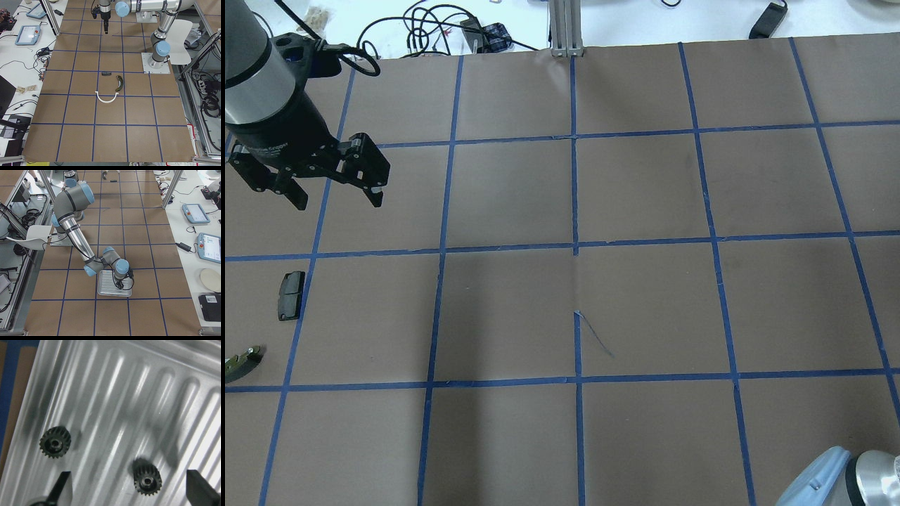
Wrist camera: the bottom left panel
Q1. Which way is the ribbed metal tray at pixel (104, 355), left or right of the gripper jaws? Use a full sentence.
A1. Measured against the claw, the ribbed metal tray at pixel (104, 355) lies left.

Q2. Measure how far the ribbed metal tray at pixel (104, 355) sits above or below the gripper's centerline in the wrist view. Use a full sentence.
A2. Looking through the wrist camera, the vertical separation between the gripper's forward line and the ribbed metal tray at pixel (104, 355) is 97mm up.

